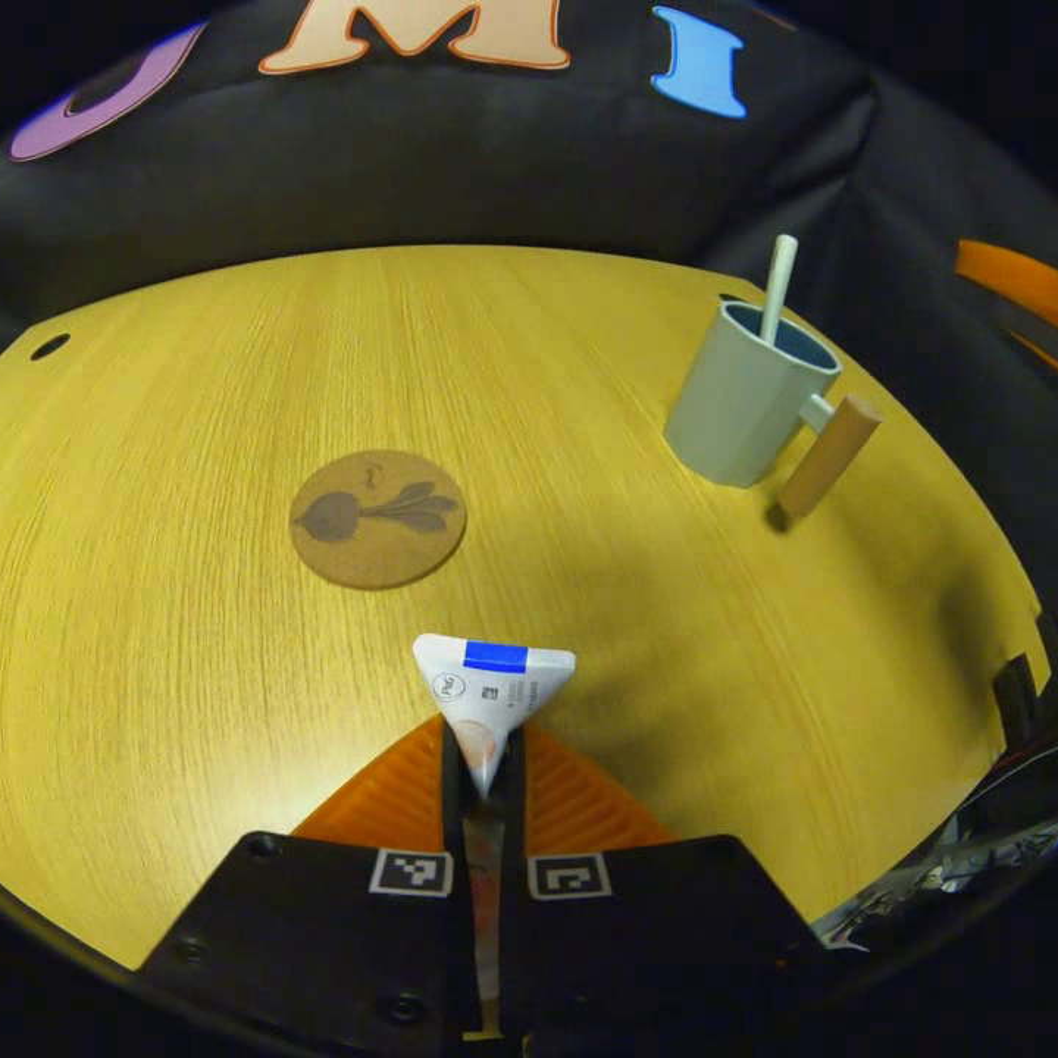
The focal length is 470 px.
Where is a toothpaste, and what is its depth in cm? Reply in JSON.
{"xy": [497, 681], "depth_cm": 13.1}
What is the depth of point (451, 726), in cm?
12.8
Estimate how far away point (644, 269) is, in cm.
54.3
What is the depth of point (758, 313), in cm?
23.0
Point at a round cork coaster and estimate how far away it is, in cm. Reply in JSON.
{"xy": [379, 512], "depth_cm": 22.2}
